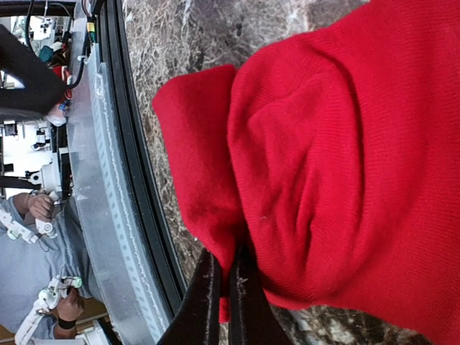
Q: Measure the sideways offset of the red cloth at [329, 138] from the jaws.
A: Probably 2.5 cm right.
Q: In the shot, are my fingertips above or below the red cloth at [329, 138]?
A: In the shot, the fingertips are below the red cloth at [329, 138].
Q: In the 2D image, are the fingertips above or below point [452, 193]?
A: The fingertips appear below point [452, 193] in the 2D image.
